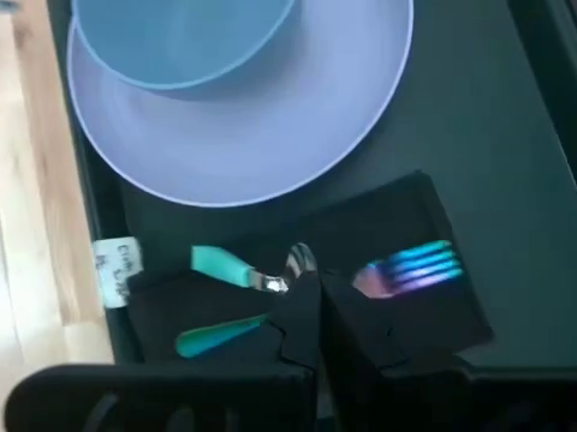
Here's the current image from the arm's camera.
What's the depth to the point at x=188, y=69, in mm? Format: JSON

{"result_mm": 293}

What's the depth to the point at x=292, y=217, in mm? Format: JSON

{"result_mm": 283}

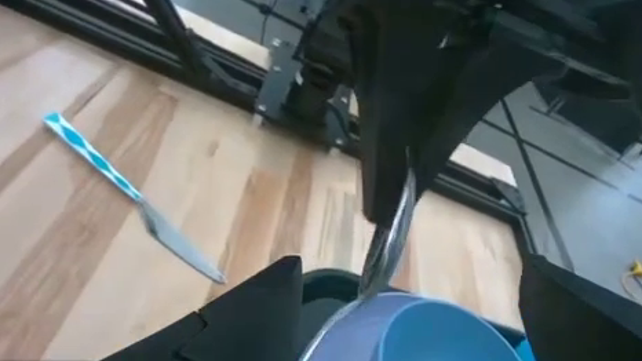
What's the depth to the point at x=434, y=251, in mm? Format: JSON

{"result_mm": 556}

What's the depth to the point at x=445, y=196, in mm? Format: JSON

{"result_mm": 656}

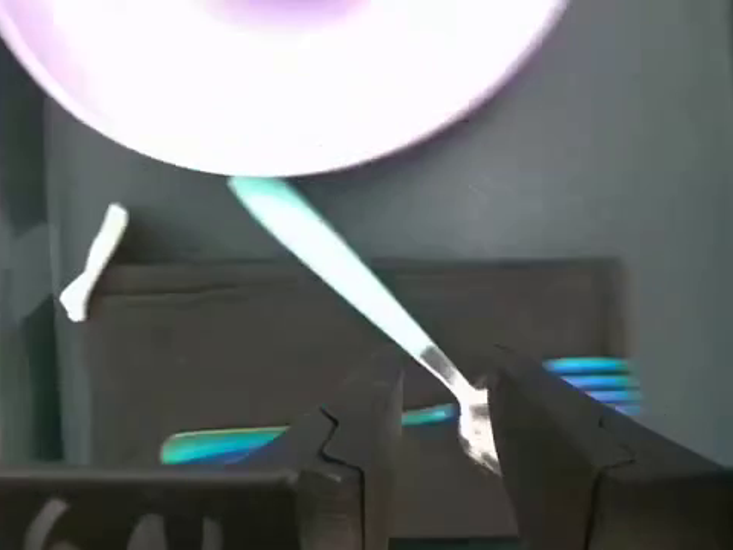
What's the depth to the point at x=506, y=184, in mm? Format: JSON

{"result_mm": 216}

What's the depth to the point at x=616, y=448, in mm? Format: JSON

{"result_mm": 60}

